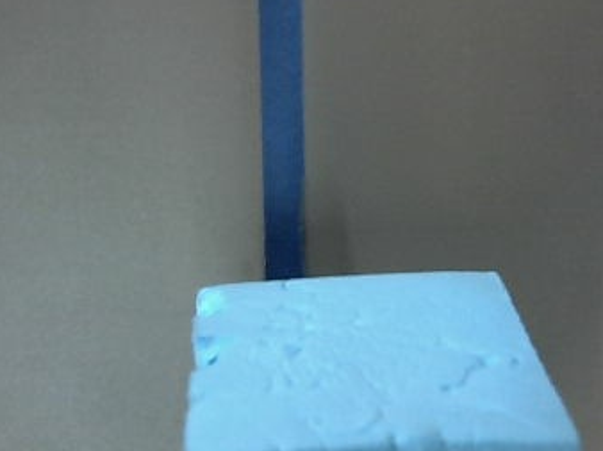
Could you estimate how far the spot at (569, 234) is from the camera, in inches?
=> 7.9 in
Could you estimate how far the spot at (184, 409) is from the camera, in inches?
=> 8.2 in
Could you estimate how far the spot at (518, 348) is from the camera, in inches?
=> 5.5 in
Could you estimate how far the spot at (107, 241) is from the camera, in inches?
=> 7.9 in
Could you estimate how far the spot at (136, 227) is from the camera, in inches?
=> 7.9 in
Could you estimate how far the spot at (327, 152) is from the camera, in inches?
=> 7.7 in
